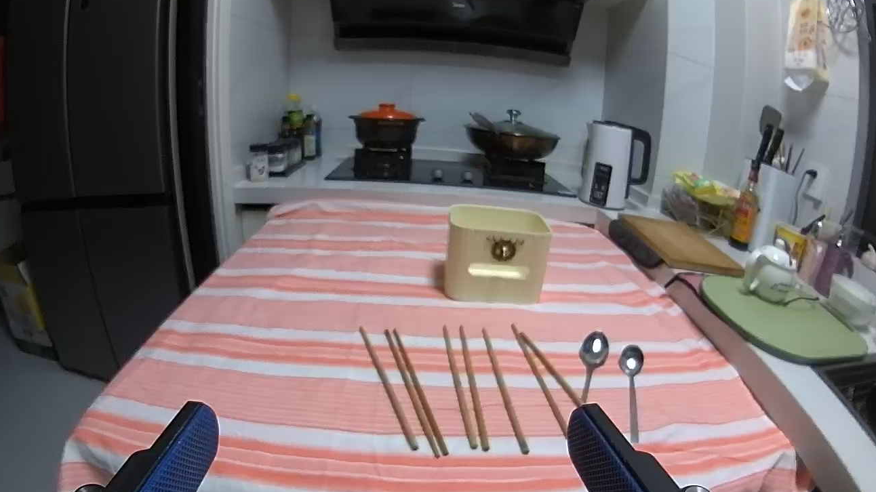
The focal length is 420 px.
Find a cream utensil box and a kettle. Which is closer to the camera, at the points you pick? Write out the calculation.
Cream utensil box: at (497, 250), depth ≈ 62.0 cm
Kettle: at (610, 143), depth ≈ 97.9 cm
Comparison: 62.0 < 97.9
Closer: cream utensil box
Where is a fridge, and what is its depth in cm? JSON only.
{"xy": [87, 48], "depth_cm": 88.3}
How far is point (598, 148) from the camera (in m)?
1.010
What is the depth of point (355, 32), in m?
1.309
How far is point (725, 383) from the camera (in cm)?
44.4
